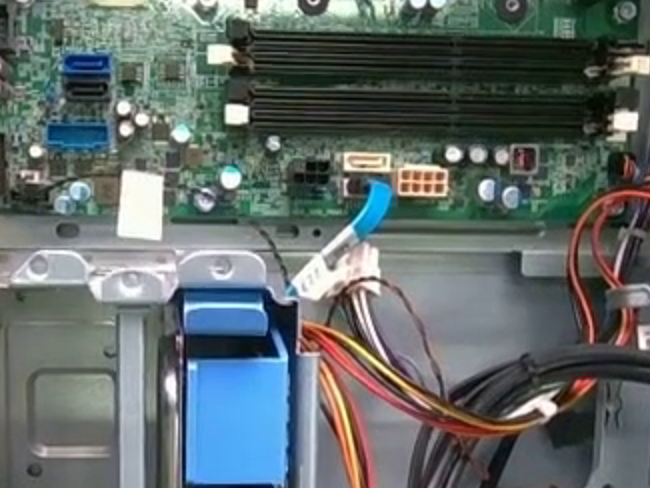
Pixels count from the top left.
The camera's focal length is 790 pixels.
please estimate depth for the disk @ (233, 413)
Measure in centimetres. 16.3
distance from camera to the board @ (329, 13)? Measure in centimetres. 31.2
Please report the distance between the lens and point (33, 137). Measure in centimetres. 28.8
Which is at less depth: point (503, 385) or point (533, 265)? point (503, 385)
